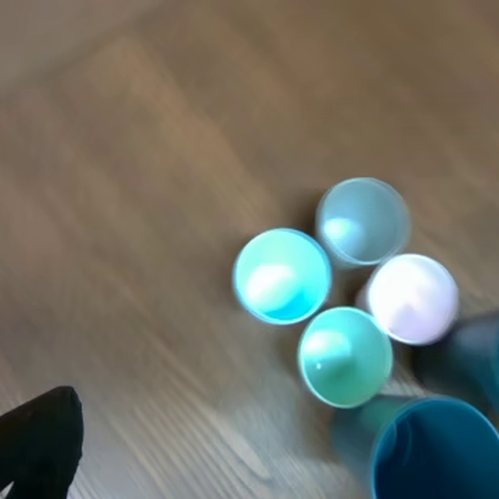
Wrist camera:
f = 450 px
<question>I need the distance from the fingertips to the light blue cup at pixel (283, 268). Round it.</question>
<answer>Something like 13 inches.</answer>
